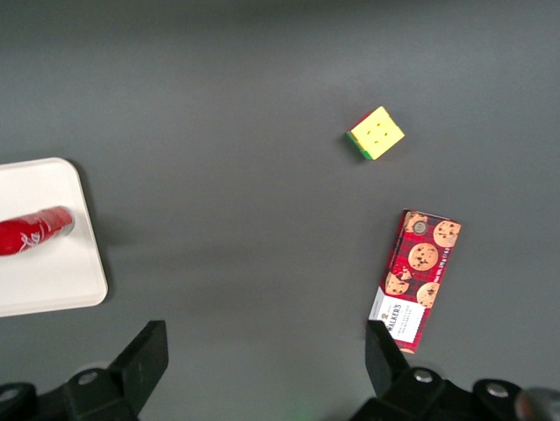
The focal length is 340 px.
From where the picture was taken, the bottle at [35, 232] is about 48.4 centimetres away.
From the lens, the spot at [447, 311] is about 60.8 centimetres away.
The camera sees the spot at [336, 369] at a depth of 63.8 centimetres.
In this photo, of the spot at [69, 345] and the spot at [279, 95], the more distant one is the spot at [69, 345].
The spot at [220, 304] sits 61.8 centimetres from the camera.
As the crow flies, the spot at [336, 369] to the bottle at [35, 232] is 55.3 centimetres.
